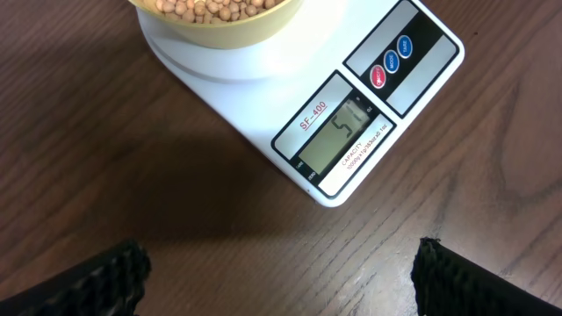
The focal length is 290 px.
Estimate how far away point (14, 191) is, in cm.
19.9
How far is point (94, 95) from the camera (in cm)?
20.9
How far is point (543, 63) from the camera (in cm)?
21.0
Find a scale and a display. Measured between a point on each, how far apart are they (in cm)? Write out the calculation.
Scale: pixel (322, 91), depth ≈ 18.7 cm
Display: pixel (348, 122), depth ≈ 18.7 cm
Offset across the image ≈ 2.6 cm
Depth offset = 18.7 - 18.7 = 0.0 cm
Distance = √(offset across the image² + depth offset²) = √(2.6² + 0.0²) = 2.6 cm
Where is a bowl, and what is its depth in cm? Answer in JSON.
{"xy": [237, 34], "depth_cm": 15.1}
